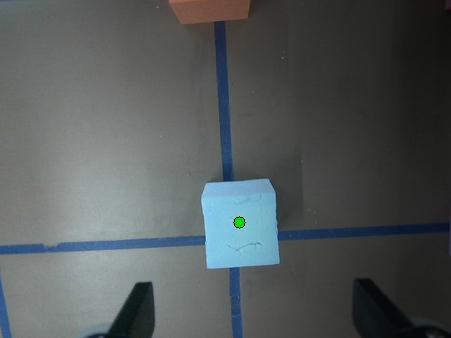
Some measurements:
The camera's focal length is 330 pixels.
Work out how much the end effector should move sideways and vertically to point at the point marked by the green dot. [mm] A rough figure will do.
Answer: left: 2 mm, then up: 7 mm
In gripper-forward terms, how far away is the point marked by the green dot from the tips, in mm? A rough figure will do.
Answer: approx. 101 mm
